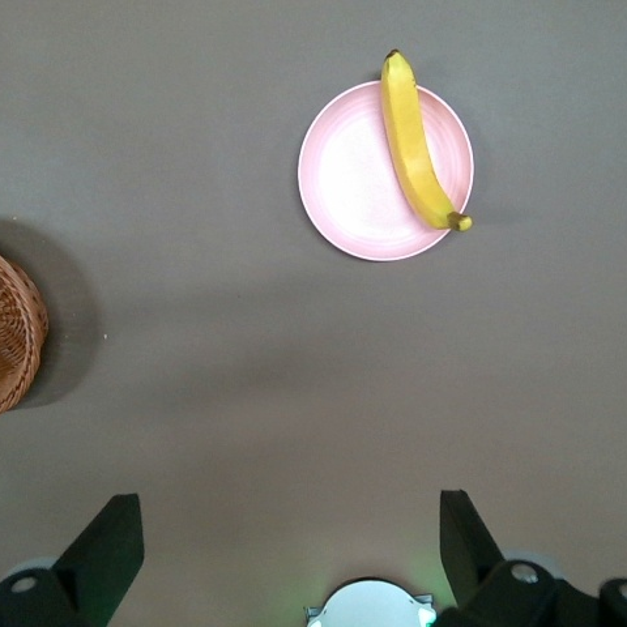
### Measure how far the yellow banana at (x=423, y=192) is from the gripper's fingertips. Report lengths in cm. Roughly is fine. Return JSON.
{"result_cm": 44}

